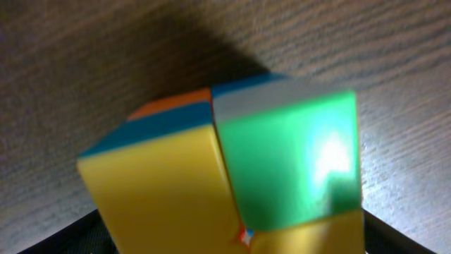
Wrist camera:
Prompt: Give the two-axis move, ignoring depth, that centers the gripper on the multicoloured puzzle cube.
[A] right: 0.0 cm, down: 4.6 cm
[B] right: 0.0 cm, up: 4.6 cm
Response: B

